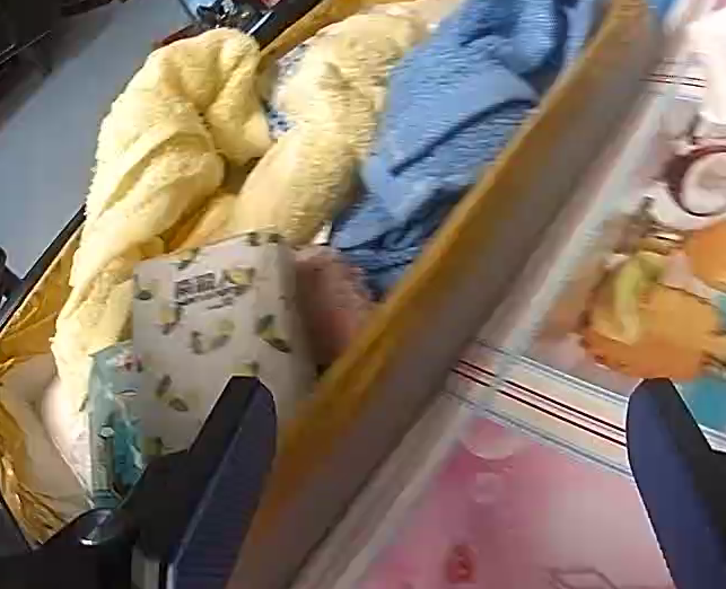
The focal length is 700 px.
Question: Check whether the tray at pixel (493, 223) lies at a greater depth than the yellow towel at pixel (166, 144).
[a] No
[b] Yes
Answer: [a]

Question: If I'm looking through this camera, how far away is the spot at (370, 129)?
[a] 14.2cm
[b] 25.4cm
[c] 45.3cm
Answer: [b]

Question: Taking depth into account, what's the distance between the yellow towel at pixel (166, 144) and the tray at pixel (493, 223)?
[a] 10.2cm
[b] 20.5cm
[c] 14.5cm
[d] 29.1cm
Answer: [c]

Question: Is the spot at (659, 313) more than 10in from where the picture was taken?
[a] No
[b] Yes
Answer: [a]

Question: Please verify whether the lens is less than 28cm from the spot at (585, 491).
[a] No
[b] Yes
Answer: [b]

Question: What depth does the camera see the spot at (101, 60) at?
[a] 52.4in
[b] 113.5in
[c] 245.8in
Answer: [b]

